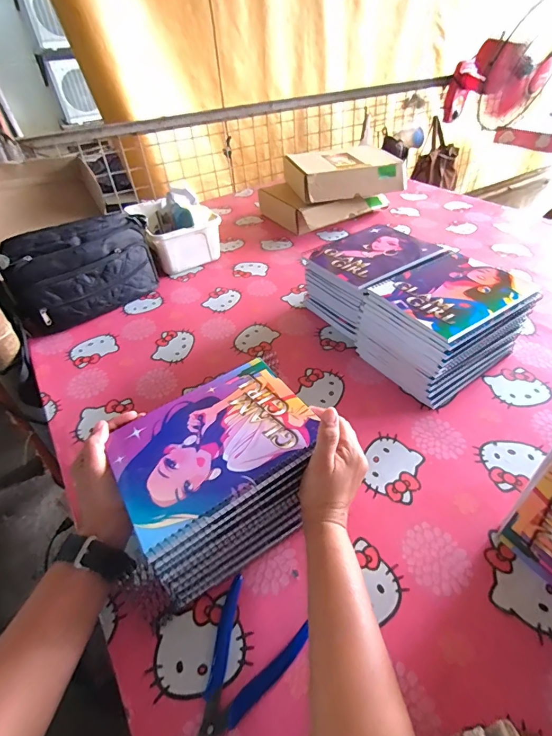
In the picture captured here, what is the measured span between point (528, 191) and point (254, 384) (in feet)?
8.380

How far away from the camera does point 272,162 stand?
53.28 inches

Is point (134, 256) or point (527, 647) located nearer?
point (527, 647)

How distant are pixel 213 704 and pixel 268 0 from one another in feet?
5.767

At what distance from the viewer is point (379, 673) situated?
0.273 meters

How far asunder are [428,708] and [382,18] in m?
2.096

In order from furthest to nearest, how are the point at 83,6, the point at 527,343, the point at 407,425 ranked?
the point at 83,6 → the point at 527,343 → the point at 407,425

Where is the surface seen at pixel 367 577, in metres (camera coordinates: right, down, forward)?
(0.092, 0.209, 0.399)

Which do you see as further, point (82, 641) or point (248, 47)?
point (248, 47)

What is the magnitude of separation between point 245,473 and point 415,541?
0.202 m

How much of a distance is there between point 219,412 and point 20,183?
981 millimetres

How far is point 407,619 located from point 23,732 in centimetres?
31.4

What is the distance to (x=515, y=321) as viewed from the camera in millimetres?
536

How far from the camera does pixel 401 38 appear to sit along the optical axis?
5.234 feet

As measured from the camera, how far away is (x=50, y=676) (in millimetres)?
327

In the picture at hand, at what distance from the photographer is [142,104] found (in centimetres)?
126.5

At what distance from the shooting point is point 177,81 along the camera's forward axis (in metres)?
1.223

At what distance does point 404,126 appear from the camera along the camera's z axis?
1.512 m

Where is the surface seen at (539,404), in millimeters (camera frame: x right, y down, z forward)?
(370, 49, 532)

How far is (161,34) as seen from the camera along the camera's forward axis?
113.4cm

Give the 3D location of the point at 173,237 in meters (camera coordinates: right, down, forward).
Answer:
(-0.221, -0.285, 0.807)

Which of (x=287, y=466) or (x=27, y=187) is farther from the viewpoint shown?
(x=27, y=187)

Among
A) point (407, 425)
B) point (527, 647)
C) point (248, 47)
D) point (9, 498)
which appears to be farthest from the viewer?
point (9, 498)
